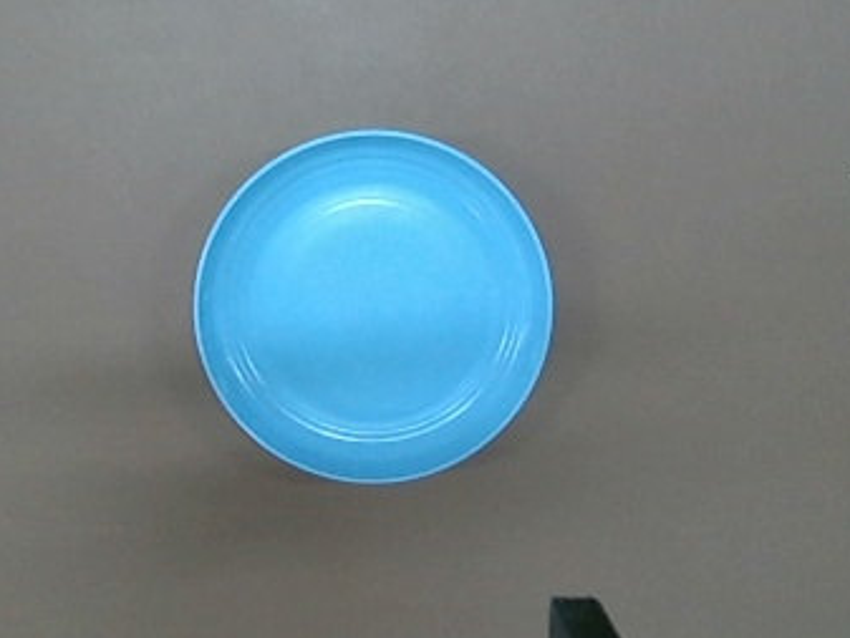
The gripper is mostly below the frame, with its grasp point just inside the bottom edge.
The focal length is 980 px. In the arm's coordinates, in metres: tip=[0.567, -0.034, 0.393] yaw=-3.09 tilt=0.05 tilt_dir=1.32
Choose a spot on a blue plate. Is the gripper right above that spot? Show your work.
Blue plate: at (374, 308)
Spot straight below the gripper: (317, 267)
Error right in the image ≈ 0.032 m
Error up in the image ≈ -0.025 m
Image right, in the arm's axes = (cos(yaw), sin(yaw)) = (cos(-3.09), sin(-3.09)) = (-0.999, -0.052)
Image up, in the arm's axes = (-sin(yaw), cos(yaw)) = (0.052, -0.999)
Move = error right × image right + error up × image up = 0.032 × (-0.999, -0.052) + (-0.025) × (0.052, -0.999) = (-0.033, 0.023) m
Goal = tip + move = (0.567, -0.034) + (-0.033, 0.023) = (0.534, -0.011) m
Length of the move = √((-0.033)² + 0.023²) = 0.040 m
Lined up (within 0.02 m)? 0.040 ≥ 0.02, so no
